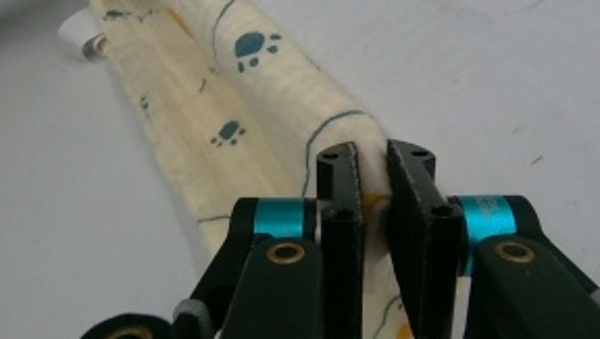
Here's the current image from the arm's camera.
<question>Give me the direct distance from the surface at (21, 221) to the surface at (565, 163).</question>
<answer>approx 244mm</answer>
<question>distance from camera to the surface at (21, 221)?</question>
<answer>It's roughly 231mm from the lens.</answer>
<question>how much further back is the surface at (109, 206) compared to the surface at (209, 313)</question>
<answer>Close to 144mm.</answer>
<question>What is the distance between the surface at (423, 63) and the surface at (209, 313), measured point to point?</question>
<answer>157mm or so.</answer>
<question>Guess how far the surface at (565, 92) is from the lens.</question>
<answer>Depth: 162mm.</answer>
